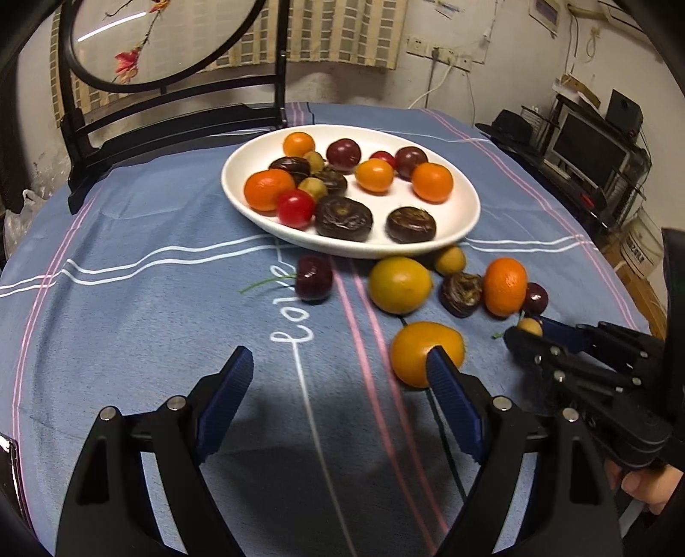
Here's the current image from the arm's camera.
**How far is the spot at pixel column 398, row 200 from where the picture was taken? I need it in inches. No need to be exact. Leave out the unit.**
10

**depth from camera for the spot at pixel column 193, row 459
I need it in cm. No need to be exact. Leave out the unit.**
5

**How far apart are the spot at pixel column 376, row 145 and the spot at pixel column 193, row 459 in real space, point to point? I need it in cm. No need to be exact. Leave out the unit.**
36

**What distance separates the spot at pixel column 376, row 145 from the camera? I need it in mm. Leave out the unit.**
316

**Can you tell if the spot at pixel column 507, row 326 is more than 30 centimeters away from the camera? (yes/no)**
no

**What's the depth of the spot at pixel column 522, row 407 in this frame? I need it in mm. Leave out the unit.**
129

